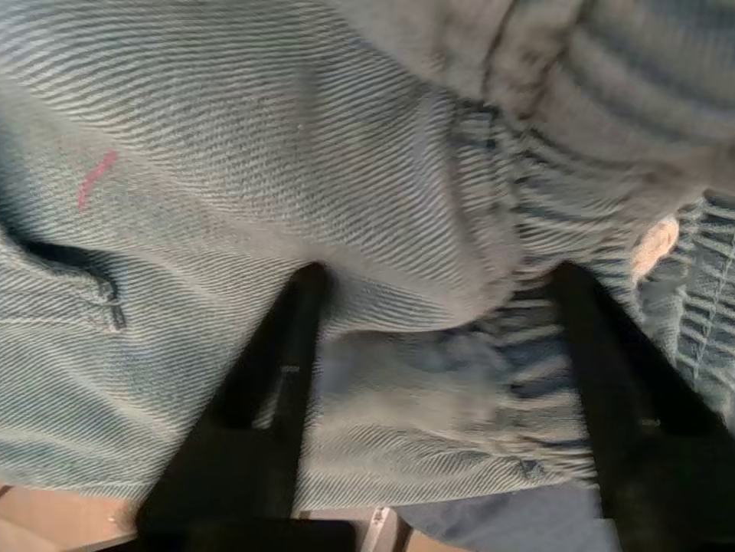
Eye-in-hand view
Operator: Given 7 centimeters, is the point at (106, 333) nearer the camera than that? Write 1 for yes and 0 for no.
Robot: 0
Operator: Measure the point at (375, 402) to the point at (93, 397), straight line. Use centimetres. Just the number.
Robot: 8.9
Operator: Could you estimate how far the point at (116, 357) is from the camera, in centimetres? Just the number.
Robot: 14.2
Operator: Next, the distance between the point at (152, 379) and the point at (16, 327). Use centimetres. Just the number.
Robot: 4.2
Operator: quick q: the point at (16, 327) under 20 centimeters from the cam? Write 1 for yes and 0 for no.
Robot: 1
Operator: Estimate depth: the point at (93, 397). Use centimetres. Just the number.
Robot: 15.2
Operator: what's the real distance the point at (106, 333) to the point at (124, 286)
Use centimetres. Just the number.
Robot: 1.6
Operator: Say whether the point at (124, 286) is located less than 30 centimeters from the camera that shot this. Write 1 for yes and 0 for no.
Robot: 1
